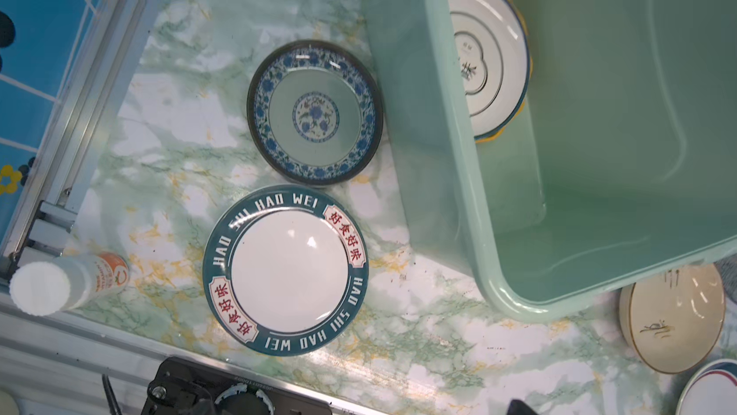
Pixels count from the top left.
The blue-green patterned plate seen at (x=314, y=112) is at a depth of 14 inches.
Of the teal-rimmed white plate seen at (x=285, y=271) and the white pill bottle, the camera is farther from the teal-rimmed white plate.
